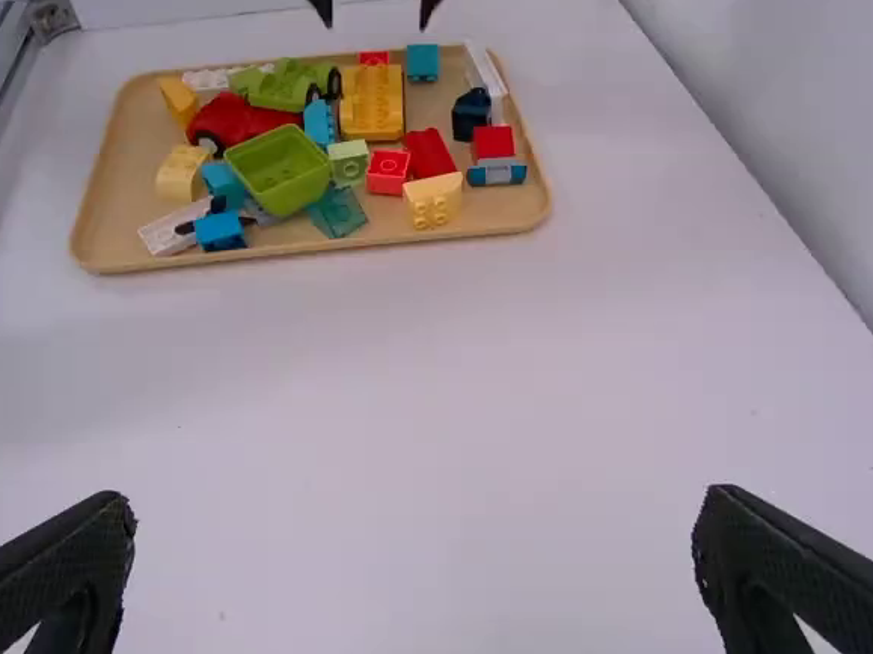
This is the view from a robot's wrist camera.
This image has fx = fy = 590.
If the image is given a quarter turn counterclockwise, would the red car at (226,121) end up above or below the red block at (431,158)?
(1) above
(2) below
(2) below
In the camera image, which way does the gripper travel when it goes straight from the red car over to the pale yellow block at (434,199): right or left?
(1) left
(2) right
(2) right
